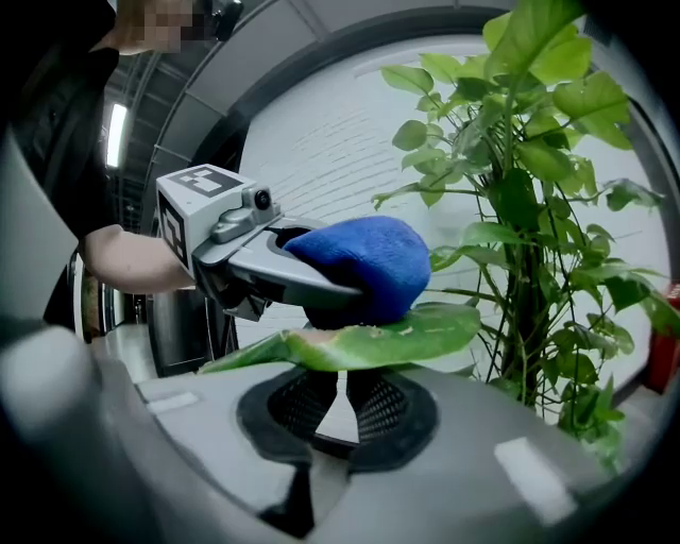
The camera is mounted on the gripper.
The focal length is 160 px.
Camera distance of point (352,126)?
0.781 meters
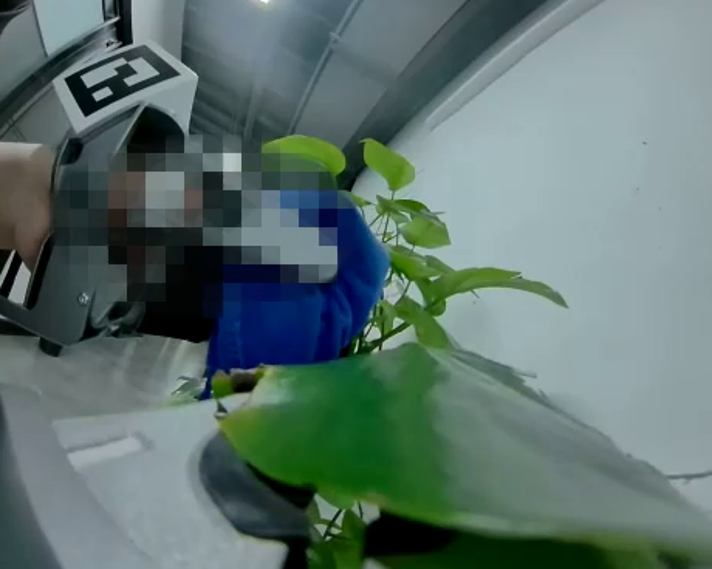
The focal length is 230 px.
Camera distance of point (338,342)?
0.130 meters
